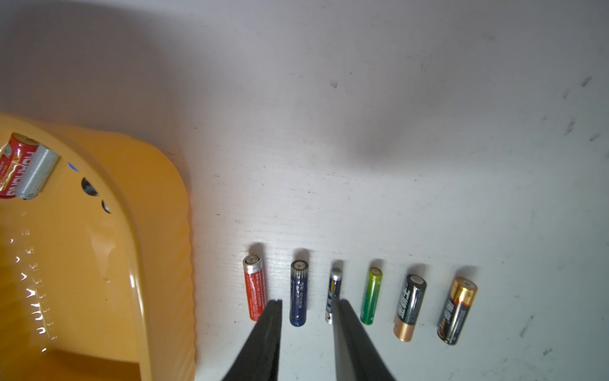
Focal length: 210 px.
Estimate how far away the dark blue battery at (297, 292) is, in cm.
16.0
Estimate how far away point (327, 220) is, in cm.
15.5
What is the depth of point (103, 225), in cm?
15.8
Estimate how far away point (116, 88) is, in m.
0.136
